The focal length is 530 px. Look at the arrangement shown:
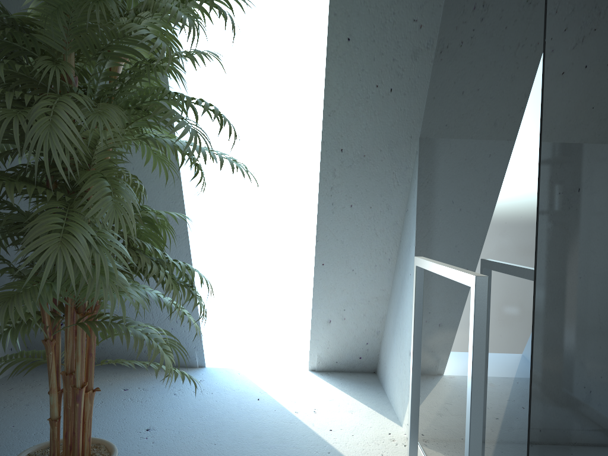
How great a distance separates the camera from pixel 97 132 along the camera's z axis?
1286 mm

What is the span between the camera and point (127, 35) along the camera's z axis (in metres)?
1.35

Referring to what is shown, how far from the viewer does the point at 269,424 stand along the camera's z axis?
250cm

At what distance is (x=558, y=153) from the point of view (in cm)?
238

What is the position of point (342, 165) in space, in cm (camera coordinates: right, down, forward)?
(18, -29, 248)

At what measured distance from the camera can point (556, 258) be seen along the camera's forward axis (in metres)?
2.39

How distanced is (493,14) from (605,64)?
3.24 feet

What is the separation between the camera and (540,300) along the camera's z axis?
7.86 ft

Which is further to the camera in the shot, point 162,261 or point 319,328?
point 319,328

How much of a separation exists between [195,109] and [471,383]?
0.99 meters

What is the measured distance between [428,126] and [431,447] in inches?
50.1

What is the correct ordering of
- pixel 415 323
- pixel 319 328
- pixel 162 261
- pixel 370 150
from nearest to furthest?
pixel 162 261, pixel 415 323, pixel 370 150, pixel 319 328

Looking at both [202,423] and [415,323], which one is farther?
[202,423]

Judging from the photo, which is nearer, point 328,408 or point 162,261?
point 162,261

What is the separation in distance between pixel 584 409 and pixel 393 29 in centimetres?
189

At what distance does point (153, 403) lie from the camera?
2.72m

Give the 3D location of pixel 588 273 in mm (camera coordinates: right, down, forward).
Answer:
(1291, 206, 2393)

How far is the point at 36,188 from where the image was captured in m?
1.39

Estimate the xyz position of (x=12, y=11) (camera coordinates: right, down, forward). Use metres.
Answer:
(-1.15, -0.85, 2.07)

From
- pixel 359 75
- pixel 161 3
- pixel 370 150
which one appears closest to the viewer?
pixel 161 3

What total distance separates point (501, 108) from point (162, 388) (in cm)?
238

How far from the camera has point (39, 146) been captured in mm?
1038

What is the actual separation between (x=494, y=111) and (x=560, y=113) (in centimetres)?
106
